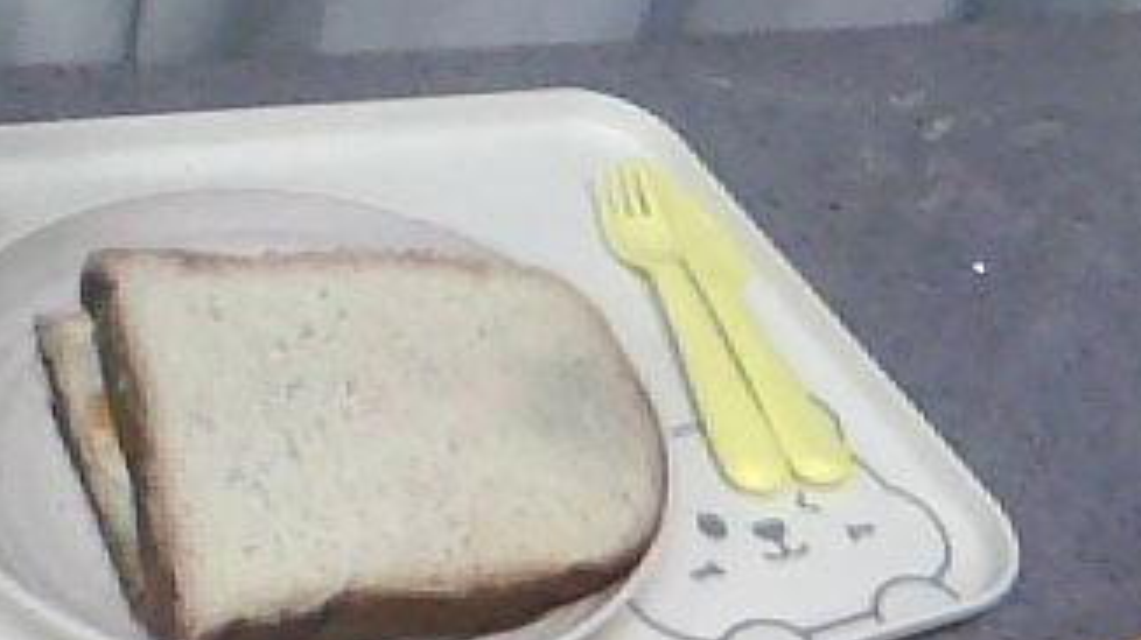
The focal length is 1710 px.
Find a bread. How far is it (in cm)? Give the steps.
Location: (372, 445)
Edge pixels: (75, 456), (663, 456)
Apparent size = 663 - 75 = 588 px
Physical size ≈ 14.8 cm
Depth = focal length × physical size / apparent size = 1710 × 14.8 / 588 = 43.0 cm
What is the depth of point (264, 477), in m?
0.41
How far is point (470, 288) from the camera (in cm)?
46.2
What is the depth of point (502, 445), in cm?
43.9
